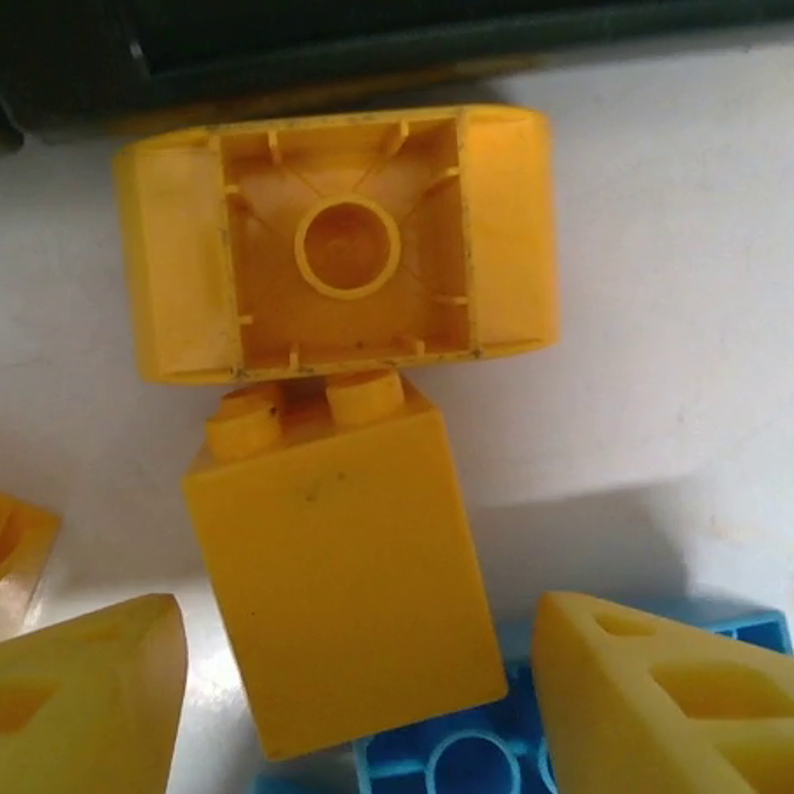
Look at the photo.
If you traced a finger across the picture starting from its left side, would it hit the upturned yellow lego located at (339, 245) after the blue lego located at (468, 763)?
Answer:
No.
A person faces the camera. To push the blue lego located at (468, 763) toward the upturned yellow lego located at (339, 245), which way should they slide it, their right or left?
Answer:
Right.
